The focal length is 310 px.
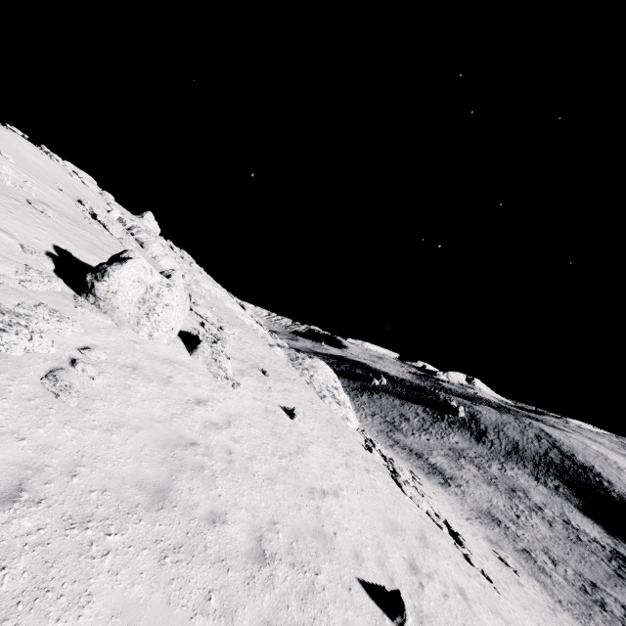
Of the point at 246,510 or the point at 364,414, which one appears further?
the point at 364,414

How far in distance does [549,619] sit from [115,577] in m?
26.4

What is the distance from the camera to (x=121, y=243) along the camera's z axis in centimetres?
1952

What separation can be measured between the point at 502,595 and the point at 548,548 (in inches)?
1174

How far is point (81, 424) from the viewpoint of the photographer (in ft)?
19.7

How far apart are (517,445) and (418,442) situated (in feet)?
94.6

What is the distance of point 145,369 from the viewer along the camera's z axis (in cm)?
921

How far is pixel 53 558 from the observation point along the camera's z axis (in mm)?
3918

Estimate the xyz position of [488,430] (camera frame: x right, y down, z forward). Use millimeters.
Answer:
(42281, 28383, 75375)

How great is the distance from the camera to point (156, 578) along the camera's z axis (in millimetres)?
4508

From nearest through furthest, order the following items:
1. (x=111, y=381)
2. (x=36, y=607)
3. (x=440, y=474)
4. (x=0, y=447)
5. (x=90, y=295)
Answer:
(x=36, y=607), (x=0, y=447), (x=111, y=381), (x=90, y=295), (x=440, y=474)

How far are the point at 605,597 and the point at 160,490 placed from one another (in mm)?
44431

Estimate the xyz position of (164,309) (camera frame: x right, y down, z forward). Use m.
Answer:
(-5.15, -0.12, 10.88)

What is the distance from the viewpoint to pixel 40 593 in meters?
3.57

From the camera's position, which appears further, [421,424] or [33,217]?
[421,424]

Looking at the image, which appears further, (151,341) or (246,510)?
(151,341)

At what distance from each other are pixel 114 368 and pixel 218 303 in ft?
57.8

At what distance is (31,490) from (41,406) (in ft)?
5.88

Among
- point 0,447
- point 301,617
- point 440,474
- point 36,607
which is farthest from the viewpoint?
point 440,474

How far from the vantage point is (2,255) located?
845 centimetres

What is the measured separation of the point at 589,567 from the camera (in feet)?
113

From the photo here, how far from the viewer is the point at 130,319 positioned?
412 inches

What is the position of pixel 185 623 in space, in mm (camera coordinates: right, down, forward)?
(-1730, 4209, 4242)
